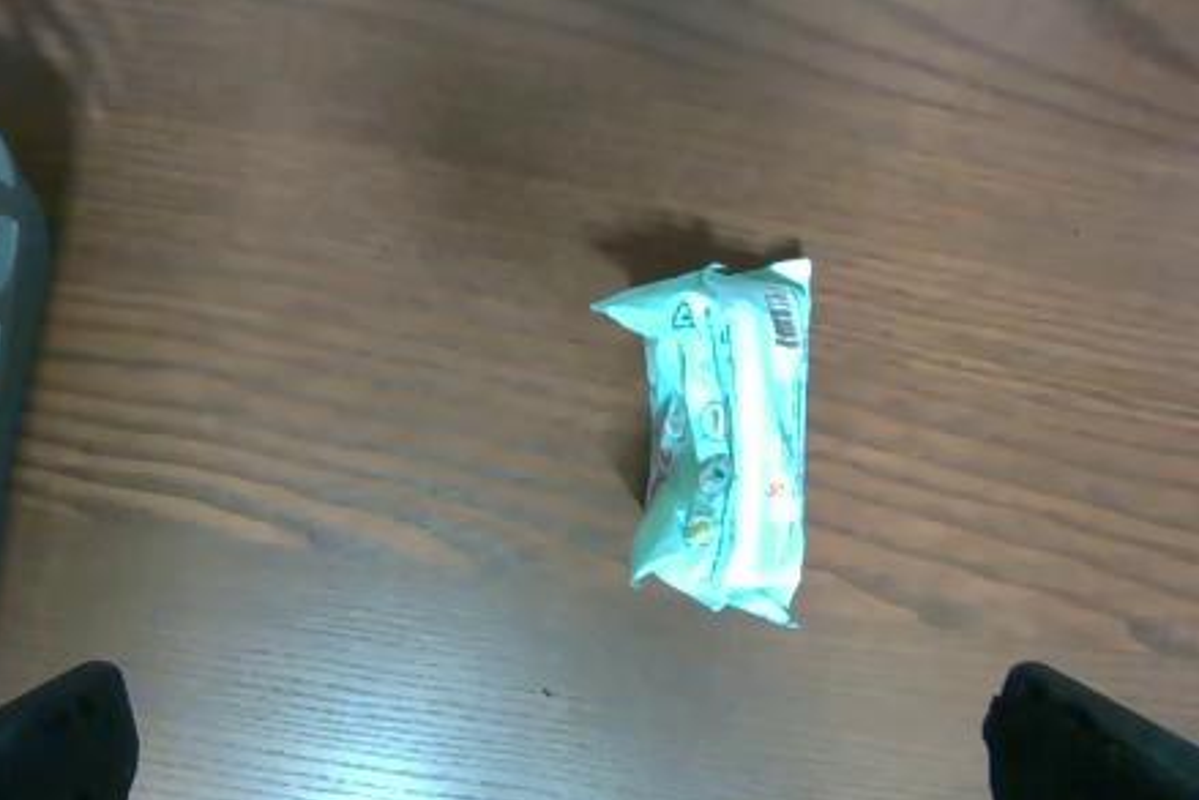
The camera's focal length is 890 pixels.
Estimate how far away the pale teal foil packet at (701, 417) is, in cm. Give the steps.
Real size: about 10.5 cm
Opposite edges: (701, 271), (701, 599)
Apparent size = 599 - 271 = 328 px
Distance from the camera = focal length * real size / apparent size = 890 * 10.5 / 328 = 28.5 cm
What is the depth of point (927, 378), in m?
0.328
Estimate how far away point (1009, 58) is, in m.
0.336
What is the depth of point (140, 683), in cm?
30.7
